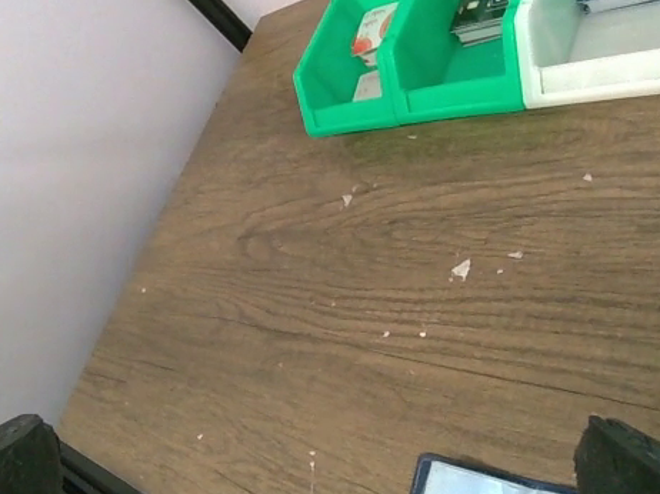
**Question:** Is the surface at (17, 236) nearer the camera than the surface at (533, 2) is?
Options: No | Yes
**Answer:** No

**Question:** If I'm looking through this camera, how far away is the surface at (572, 66)?
Options: 0.22 meters | 0.11 meters | 0.41 meters | 0.76 meters
**Answer:** 0.41 meters

**Question:** Does the surface at (283, 421) lie farther from the camera than the surface at (536, 281)?
Options: Yes | No
**Answer:** Yes

**Question:** Please give distance of the surface at (536, 281) from the surface at (202, 172).
Options: 0.52 meters | 1.57 meters | 2.75 meters | 0.90 meters
**Answer:** 0.52 meters

**Question:** the depth at the surface at (530, 480)?
Options: 0.33 meters | 0.17 meters | 0.64 meters | 1.25 meters
**Answer:** 0.33 meters

**Question:** From this vantage point, how far off is the surface at (202, 172)?
Options: 0.77 meters | 0.51 meters
**Answer:** 0.77 meters

**Question:** Estimate how far the surface at (17, 236) lies from the surface at (530, 480) in the physical scene.
Options: 1.36 meters | 2.79 meters | 0.66 meters
**Answer:** 0.66 meters

